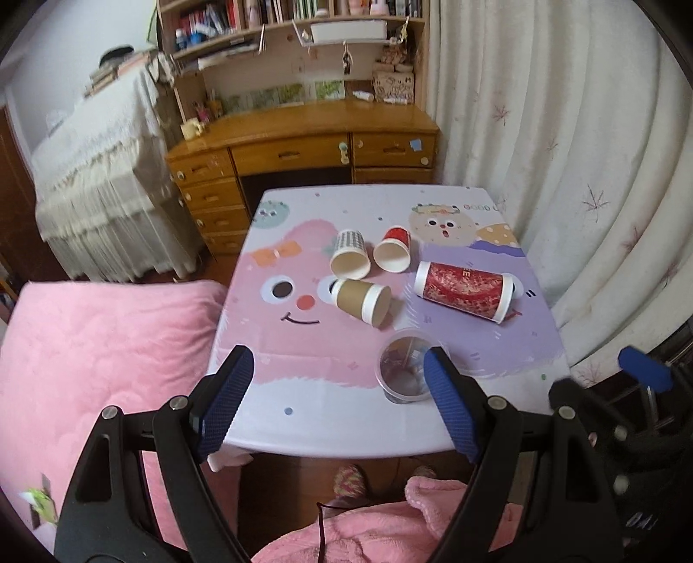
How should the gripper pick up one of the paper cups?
Grip it gently around the sides so that it doesn't get crushed.
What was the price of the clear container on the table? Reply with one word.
Unknown
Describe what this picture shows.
A gripper faces a table with a cartoon-print cover holding several cups and a clear container, with a wooden desk, a curtain and pink bedding around it.
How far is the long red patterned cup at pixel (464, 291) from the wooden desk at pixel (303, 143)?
92.6 cm
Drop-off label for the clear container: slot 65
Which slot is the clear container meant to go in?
Slot 65
